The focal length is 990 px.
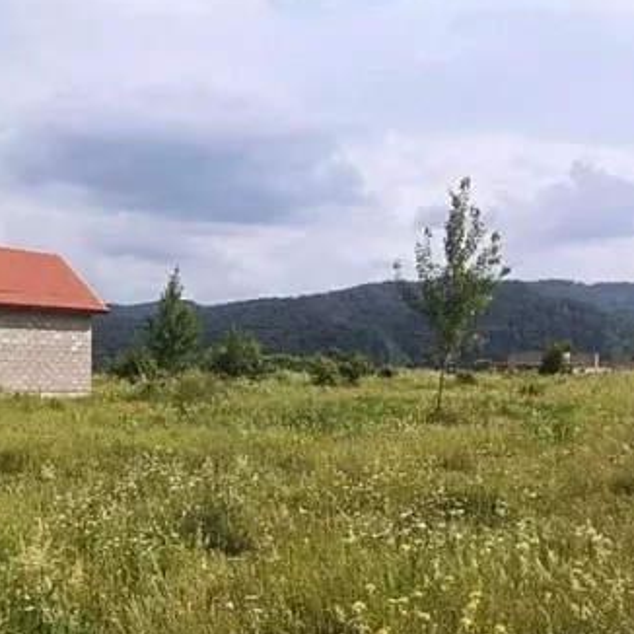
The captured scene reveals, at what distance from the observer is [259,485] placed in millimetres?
9090

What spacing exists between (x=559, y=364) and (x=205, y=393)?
3523 centimetres

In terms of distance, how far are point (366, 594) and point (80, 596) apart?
1.52 m

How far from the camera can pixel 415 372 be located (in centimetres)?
5539

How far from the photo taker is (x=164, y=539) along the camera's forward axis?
20.5ft

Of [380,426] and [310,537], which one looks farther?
[380,426]

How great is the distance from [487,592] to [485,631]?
491 mm

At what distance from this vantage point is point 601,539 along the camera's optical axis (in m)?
5.29

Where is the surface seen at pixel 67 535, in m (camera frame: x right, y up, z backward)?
(-1.69, -1.47, -6.44)

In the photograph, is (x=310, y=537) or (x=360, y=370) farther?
(x=360, y=370)

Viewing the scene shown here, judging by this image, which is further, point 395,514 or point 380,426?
point 380,426

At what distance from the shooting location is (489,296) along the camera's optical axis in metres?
31.7

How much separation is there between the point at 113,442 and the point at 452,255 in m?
19.6

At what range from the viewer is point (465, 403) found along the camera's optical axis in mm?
24589

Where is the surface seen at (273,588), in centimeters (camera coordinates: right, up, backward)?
(-21, -132, -468)

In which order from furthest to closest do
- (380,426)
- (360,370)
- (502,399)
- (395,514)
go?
(360,370) → (502,399) → (380,426) → (395,514)

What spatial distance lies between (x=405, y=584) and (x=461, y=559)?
23.1 inches

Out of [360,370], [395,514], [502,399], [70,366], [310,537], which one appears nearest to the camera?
[310,537]

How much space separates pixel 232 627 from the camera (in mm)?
4170

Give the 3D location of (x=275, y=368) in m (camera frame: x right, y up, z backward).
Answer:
(-2.21, -2.74, -51.52)

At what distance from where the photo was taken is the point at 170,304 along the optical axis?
50.2 meters

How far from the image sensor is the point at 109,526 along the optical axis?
261 inches

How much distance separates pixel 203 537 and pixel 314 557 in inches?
58.6
